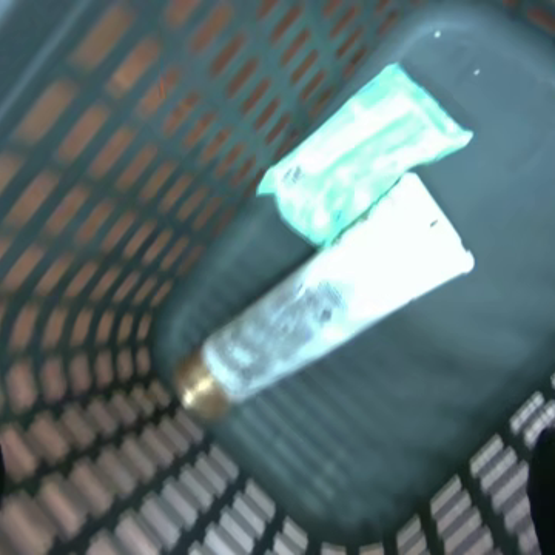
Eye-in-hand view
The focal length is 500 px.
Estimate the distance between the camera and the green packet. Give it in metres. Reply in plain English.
It's roughly 0.335 m from the lens.

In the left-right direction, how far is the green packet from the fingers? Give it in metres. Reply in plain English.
Estimate: 0.089 m to the right.

